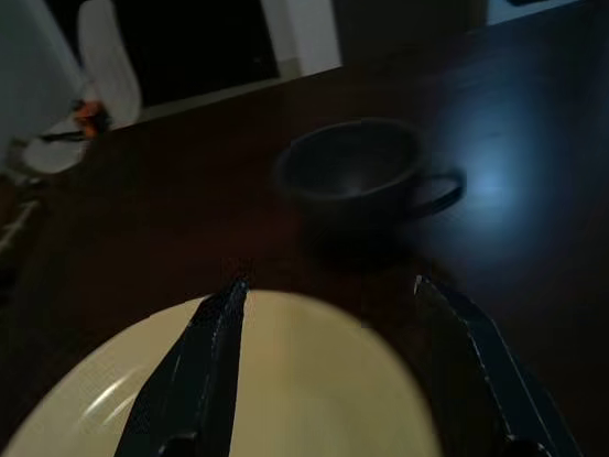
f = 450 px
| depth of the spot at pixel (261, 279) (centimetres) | 30.6 |
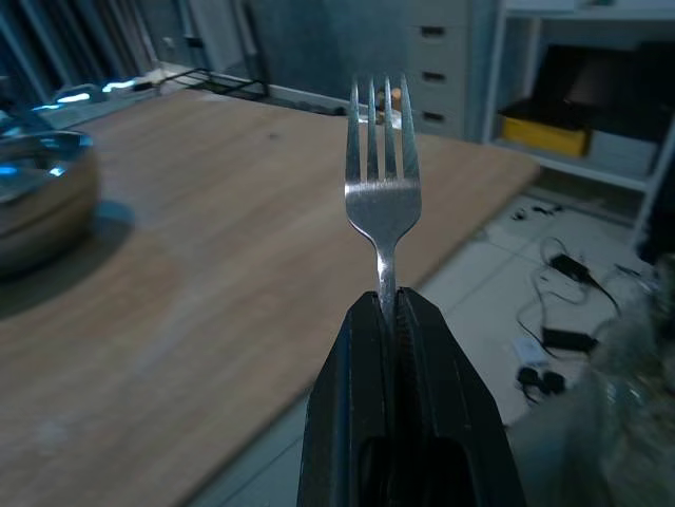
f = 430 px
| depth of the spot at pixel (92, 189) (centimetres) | 33.4 |
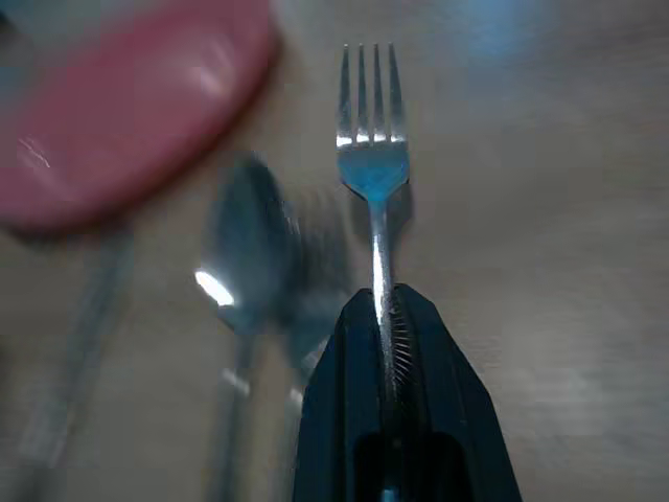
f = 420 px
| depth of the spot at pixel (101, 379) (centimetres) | 14.2 |
